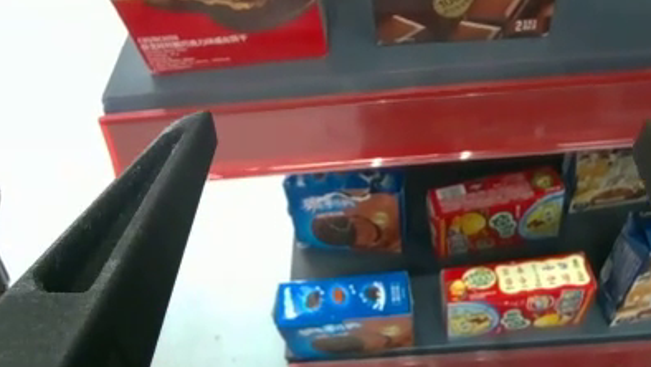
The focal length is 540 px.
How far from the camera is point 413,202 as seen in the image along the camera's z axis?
0.673 m

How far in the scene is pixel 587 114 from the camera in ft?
0.857

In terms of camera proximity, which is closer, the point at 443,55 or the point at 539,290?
the point at 443,55

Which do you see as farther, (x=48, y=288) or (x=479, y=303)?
(x=479, y=303)

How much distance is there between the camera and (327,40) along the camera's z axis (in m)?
0.295

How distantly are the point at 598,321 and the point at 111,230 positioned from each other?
0.608 meters

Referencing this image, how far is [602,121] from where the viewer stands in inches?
10.31

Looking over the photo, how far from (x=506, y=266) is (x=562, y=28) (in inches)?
12.93

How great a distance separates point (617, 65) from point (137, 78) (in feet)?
0.840

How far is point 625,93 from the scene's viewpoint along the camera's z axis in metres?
0.253

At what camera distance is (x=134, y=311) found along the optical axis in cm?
9.3

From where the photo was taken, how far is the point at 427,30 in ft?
0.894

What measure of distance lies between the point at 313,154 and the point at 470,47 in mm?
101

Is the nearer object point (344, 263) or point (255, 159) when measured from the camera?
point (255, 159)

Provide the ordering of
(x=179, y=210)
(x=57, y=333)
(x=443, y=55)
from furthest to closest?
(x=443, y=55) > (x=179, y=210) > (x=57, y=333)

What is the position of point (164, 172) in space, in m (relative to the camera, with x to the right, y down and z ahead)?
(-0.030, -0.002, 0.106)

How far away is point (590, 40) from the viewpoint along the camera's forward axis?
0.867 feet

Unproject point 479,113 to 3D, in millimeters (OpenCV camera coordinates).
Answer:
(80, -36, 268)

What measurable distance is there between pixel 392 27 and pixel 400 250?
1.438 feet

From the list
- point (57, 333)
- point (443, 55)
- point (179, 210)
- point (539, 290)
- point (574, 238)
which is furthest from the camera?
point (574, 238)

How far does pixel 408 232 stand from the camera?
68.3 centimetres

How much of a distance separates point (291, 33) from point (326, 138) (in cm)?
5.6

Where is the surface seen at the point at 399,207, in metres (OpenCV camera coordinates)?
(0.088, 0.028, 0.626)
